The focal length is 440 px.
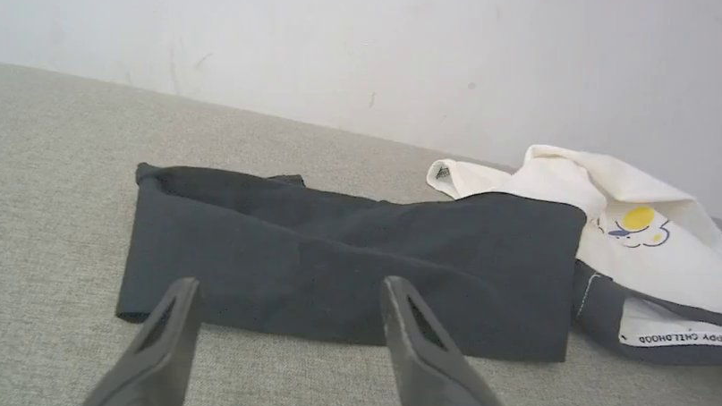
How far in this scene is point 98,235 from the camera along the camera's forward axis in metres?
0.21

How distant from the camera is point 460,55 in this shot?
58.8 cm

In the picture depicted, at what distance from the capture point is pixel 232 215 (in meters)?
0.21

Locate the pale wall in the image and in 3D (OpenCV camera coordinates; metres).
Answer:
[310, 7], at (-0.060, -0.229, 0.529)

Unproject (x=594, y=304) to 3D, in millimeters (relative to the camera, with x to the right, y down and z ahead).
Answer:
(123, 55, 248)

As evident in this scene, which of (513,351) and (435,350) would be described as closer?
(435,350)

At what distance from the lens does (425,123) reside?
63.6cm

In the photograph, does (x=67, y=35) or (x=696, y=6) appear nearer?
(x=67, y=35)

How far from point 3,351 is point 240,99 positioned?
1.532ft

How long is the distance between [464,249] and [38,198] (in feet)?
0.78

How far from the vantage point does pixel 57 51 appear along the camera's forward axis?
507mm

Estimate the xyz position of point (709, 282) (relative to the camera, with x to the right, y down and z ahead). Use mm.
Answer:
(233, 54, 317)

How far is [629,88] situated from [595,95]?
47mm

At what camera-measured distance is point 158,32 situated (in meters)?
0.52

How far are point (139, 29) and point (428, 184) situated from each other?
39.5 centimetres

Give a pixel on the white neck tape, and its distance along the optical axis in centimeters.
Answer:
[691,335], 26.1 centimeters

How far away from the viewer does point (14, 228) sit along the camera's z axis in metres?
0.20

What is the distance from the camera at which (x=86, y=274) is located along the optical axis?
7.47 inches

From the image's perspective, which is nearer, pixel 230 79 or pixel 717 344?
pixel 717 344
